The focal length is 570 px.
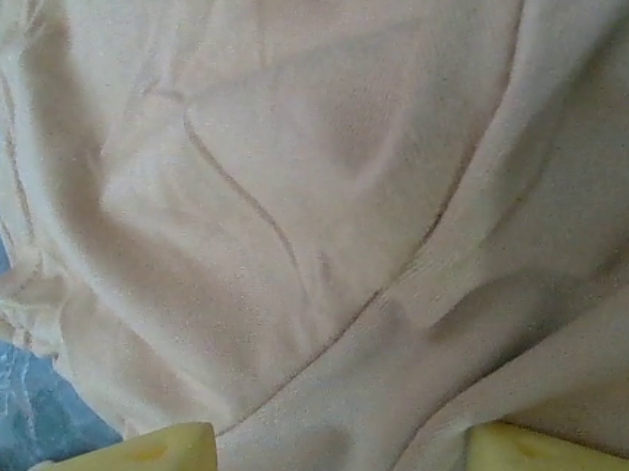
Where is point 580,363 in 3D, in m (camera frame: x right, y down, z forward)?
(0.038, 0.018, 0.079)

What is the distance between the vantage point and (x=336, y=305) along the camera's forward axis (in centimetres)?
10.0

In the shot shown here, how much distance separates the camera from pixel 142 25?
0.422 feet

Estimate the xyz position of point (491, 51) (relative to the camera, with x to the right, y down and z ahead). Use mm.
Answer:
(25, -26, 80)

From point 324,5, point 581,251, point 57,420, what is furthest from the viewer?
point 57,420

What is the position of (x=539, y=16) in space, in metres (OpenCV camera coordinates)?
(0.030, -0.029, 0.075)

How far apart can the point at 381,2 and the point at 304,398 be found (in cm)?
7.0

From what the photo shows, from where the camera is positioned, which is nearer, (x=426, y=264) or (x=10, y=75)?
(x=426, y=264)

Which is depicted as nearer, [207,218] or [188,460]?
[188,460]

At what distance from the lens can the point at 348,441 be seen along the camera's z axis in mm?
100

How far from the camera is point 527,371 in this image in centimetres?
8.2

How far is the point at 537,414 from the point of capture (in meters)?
0.085

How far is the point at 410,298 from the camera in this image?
9.2 centimetres

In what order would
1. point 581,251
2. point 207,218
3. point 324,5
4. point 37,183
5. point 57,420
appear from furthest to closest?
1. point 57,420
2. point 37,183
3. point 207,218
4. point 324,5
5. point 581,251

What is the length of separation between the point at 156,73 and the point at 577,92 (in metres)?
0.089

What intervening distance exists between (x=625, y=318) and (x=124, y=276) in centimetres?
10.3

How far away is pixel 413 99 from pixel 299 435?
63 millimetres

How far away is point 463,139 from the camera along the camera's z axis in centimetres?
8.4

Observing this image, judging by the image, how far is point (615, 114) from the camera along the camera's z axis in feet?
0.241

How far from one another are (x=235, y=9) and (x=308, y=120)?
30 millimetres

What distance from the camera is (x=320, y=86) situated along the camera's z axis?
0.098m

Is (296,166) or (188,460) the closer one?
(188,460)

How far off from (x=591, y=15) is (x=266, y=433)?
8.8 centimetres
